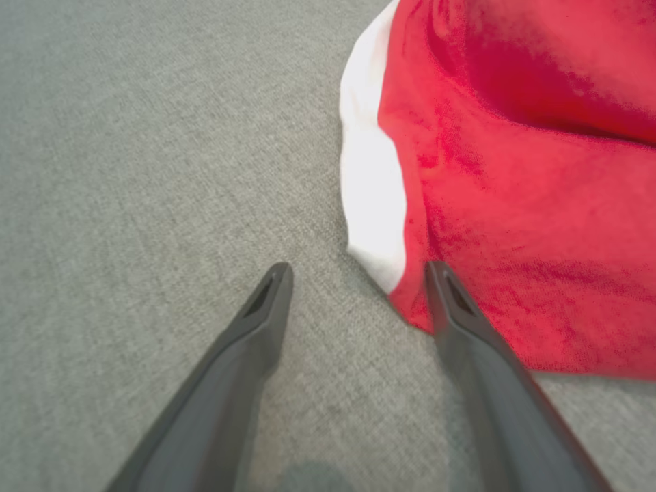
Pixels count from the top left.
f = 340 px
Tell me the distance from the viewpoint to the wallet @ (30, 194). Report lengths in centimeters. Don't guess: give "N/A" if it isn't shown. N/A
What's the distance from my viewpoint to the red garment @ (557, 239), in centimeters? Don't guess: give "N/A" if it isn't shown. 8.6
